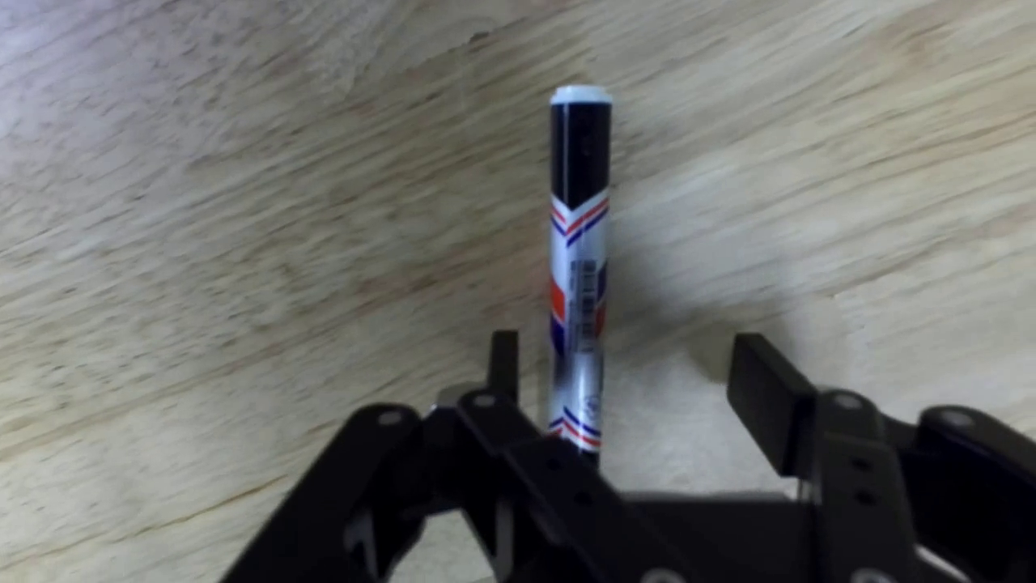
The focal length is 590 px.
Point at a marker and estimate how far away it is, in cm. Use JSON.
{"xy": [580, 102], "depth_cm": 14.6}
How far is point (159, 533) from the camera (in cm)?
19.5
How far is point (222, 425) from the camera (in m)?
0.18
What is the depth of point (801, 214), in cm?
16.6
